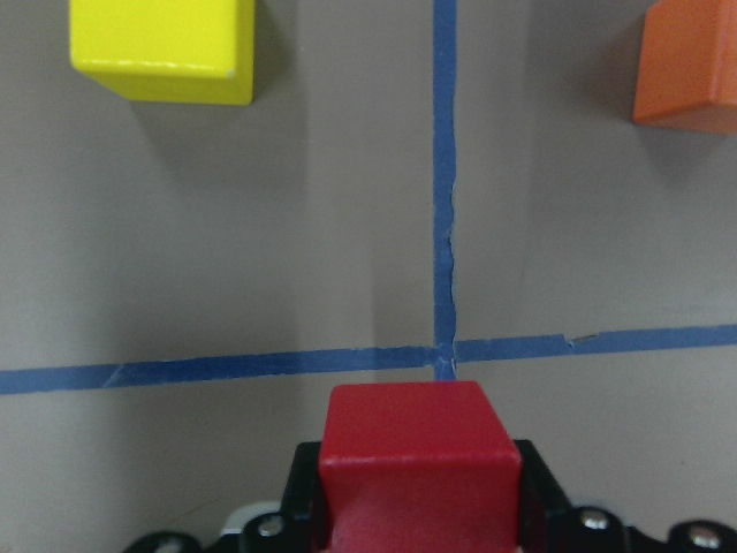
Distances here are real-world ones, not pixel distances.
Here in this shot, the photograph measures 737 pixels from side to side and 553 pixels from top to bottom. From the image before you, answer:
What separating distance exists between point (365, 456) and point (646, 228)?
0.171 meters

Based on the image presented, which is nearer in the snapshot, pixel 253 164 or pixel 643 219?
pixel 253 164

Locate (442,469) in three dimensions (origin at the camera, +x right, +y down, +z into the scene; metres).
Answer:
(0.017, 0.049, 0.133)

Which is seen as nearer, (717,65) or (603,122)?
(717,65)

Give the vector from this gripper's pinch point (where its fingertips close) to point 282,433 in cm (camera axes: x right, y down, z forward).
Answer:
(-5.1, 0.9, 6.8)

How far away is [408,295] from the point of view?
22.7cm

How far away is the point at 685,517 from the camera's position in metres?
0.255

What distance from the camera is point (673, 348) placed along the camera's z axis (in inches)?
9.55

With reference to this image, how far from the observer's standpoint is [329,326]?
0.738ft

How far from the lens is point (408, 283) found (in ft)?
0.741

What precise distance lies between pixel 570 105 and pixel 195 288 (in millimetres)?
174

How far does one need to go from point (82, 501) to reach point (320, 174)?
0.170 meters

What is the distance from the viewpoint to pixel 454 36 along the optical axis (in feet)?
0.706

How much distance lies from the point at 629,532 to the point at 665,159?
0.585ft

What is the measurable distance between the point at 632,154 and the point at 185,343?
20.5 cm

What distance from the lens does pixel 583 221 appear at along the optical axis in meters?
0.231

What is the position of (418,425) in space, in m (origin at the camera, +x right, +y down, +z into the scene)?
(0.013, 0.042, 0.148)

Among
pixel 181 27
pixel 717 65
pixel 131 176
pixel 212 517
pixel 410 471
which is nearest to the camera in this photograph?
pixel 410 471

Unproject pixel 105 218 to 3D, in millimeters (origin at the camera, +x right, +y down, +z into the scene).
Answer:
(-106, -23, 210)

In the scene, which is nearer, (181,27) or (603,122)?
(181,27)

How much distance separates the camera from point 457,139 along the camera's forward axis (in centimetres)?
22.1

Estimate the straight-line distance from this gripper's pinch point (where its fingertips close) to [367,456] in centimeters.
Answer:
3.2

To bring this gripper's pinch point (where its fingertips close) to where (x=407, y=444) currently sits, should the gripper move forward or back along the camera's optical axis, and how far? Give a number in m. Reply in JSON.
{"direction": "back", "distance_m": 0.022}

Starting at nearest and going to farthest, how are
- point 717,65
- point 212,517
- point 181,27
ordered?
point 181,27, point 717,65, point 212,517

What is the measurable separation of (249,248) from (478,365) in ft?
0.362

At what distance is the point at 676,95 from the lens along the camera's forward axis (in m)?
0.200

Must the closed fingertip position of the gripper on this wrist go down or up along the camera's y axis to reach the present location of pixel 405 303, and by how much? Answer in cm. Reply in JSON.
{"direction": "up", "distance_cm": 4.7}
